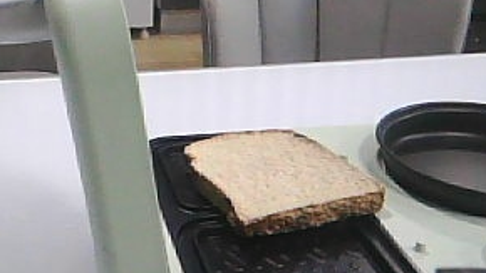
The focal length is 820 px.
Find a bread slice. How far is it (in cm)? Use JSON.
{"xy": [277, 181], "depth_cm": 54.8}
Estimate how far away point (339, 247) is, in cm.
50.8
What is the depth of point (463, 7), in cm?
139.4
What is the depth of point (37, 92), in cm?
87.4
